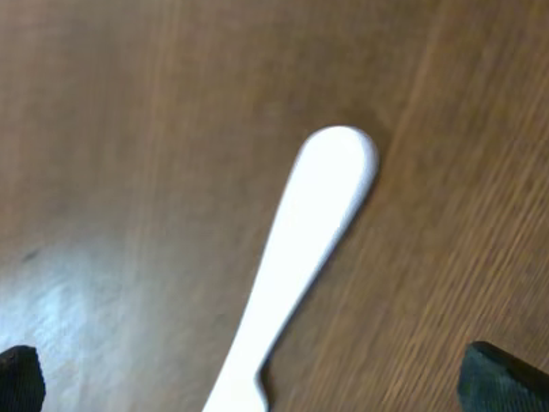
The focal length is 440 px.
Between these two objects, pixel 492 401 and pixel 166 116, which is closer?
pixel 492 401

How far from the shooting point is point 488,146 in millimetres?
133

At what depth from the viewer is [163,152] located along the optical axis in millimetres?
142

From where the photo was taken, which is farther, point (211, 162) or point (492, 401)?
point (211, 162)

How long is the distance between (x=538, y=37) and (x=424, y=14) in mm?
32

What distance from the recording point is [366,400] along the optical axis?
0.539 feet

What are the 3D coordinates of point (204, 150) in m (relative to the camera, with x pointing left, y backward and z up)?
(0.023, -0.141, 0.018)

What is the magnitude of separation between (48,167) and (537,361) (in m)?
0.180

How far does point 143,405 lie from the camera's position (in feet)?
0.570

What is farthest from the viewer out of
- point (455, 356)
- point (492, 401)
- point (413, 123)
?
point (455, 356)

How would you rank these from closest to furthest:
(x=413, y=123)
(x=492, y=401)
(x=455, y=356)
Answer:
(x=492, y=401) → (x=413, y=123) → (x=455, y=356)

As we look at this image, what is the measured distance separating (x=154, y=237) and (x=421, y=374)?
10.7 centimetres

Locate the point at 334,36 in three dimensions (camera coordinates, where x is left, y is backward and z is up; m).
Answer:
(-0.017, -0.128, 0.049)

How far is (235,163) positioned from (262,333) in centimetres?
6.2

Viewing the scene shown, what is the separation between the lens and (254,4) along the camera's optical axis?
0.416ft

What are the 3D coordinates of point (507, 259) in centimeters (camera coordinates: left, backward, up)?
(-7.4, -14.3, -1.7)

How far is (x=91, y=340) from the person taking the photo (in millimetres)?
166

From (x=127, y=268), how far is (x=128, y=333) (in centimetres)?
2.7

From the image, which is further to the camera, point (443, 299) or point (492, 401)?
point (443, 299)

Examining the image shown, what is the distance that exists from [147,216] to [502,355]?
11.1 centimetres

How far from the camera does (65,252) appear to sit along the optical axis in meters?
0.156

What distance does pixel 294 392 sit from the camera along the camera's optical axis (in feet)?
0.543

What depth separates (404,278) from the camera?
0.148 meters
